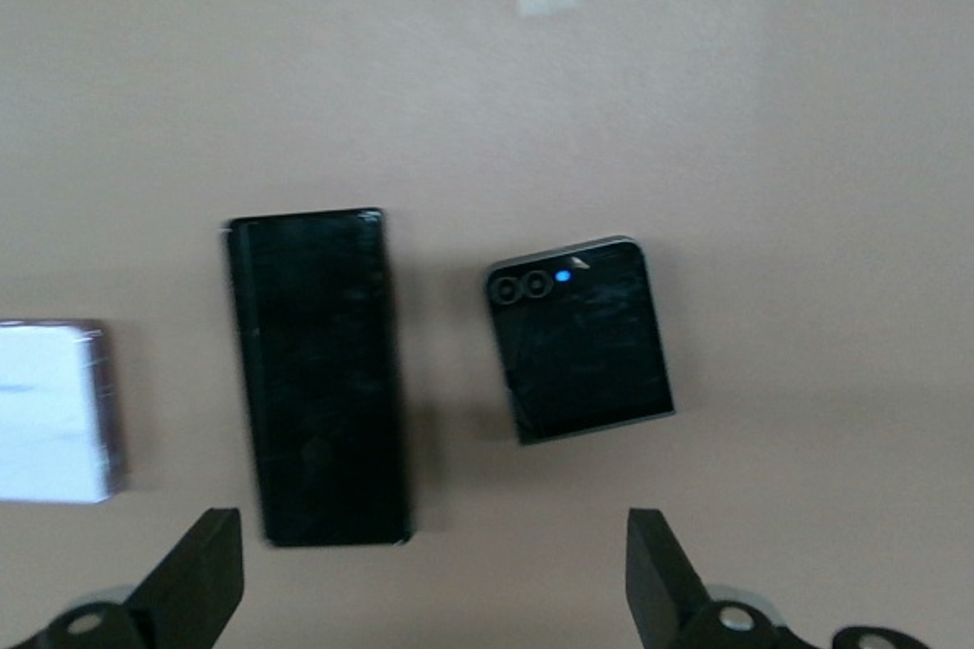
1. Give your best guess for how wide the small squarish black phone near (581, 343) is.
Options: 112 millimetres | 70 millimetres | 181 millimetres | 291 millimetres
70 millimetres
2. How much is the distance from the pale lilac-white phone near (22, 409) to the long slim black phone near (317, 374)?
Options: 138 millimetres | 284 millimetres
138 millimetres
